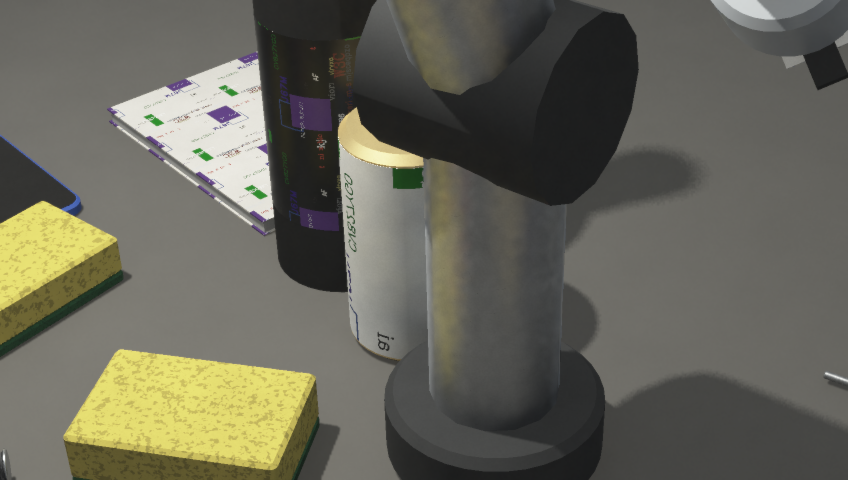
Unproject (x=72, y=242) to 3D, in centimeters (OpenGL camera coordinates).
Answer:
(-18.7, -0.1, -76.0)

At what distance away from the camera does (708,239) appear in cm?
79.9

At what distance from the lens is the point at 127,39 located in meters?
1.018

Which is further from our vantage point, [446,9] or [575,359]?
[575,359]

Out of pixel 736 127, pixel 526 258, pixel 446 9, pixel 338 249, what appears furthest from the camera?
pixel 736 127

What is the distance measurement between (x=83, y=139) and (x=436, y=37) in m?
0.460

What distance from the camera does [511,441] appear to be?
2.025ft

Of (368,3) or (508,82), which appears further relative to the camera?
(368,3)

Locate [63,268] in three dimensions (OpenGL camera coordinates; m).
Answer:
(-0.187, -0.015, -0.742)

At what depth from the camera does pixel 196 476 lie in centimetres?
62.6

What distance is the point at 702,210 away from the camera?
82.3 cm

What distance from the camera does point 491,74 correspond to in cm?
51.3

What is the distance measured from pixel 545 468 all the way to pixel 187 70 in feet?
1.556

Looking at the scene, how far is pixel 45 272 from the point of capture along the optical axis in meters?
0.738

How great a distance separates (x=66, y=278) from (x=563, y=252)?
0.285m

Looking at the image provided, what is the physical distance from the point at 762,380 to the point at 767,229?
0.435 feet

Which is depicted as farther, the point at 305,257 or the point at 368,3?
the point at 305,257

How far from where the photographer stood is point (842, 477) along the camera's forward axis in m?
0.644

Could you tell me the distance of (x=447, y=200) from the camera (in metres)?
0.564

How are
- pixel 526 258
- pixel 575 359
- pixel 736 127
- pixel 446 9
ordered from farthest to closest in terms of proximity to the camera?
pixel 736 127 > pixel 575 359 > pixel 526 258 > pixel 446 9

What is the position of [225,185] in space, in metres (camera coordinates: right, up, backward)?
(-0.116, 0.032, -0.838)

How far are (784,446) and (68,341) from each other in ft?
1.183

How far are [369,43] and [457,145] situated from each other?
0.052m
